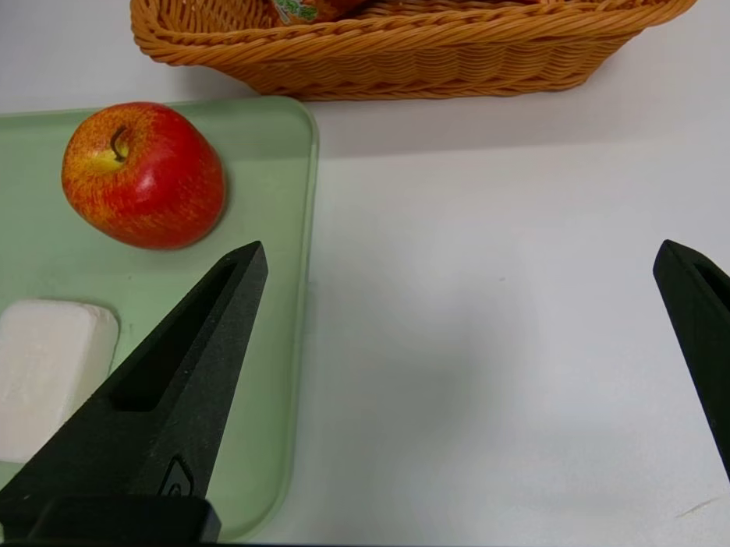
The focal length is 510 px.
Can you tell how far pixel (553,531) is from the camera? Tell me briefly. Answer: Relative to the camera, pixel (553,531) sits at a depth of 0.231 m.
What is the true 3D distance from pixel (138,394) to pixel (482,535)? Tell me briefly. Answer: Measured point to point, pixel (138,394) and pixel (482,535) are 0.208 m apart.
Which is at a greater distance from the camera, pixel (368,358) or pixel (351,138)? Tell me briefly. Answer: Depth comparison of pixel (368,358) and pixel (351,138): the farther is pixel (351,138).
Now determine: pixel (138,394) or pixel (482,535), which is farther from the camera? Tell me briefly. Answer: Looking at pixel (138,394) and pixel (482,535), the one further back is pixel (482,535).
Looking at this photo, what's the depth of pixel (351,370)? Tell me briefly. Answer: The camera is separated from pixel (351,370) by 0.279 m.
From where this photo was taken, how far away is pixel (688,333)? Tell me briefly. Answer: Relative to the camera, pixel (688,333) sits at a depth of 0.096 m.
